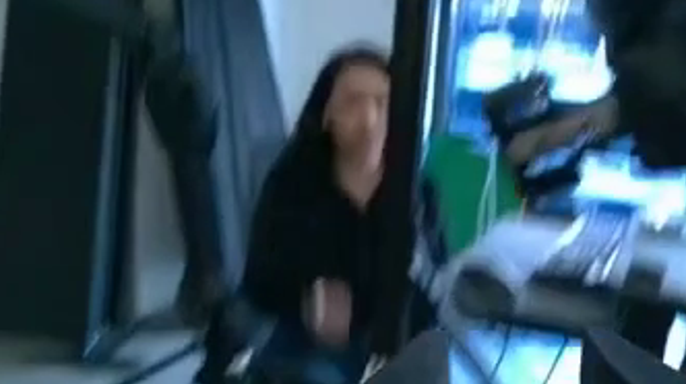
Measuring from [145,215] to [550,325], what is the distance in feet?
7.71

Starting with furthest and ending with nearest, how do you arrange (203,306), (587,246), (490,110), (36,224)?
(36,224), (587,246), (203,306), (490,110)

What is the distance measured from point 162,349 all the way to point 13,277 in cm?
66.4

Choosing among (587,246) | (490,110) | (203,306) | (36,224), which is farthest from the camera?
(36,224)

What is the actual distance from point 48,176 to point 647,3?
9.553 feet

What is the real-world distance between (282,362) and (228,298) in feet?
0.41

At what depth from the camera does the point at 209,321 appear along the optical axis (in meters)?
0.92

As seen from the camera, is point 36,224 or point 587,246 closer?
point 587,246

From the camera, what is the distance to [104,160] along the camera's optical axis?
9.192 feet

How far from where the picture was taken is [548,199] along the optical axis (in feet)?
0.99

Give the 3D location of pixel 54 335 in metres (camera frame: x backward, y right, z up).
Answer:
(-3.010, -1.186, -0.609)

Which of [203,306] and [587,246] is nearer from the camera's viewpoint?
[203,306]

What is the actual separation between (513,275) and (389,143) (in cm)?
60.6

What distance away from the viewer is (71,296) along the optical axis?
2.95 meters

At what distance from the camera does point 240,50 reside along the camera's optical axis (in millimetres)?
3215

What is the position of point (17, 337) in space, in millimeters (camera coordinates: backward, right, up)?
(-3080, -1361, -628)

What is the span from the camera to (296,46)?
12.006 feet

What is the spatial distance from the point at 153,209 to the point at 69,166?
0.43 m

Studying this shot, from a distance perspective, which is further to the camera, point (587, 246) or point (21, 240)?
point (21, 240)

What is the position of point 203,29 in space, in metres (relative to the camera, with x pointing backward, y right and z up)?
(-2.927, -0.549, 0.657)

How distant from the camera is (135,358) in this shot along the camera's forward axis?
2966mm

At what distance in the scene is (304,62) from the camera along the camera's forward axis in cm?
367.1

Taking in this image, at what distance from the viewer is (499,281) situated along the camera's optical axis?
120.2 centimetres
